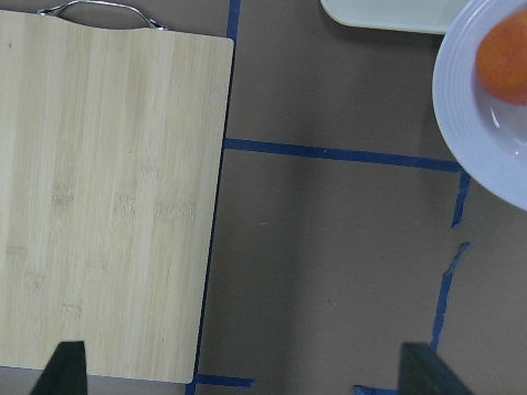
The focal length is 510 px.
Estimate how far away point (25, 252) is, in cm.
48.2
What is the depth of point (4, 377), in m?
0.511
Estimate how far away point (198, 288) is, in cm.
49.2
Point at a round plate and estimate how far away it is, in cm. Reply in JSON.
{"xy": [494, 137], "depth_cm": 41.6}
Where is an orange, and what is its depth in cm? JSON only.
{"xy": [512, 52], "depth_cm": 37.9}
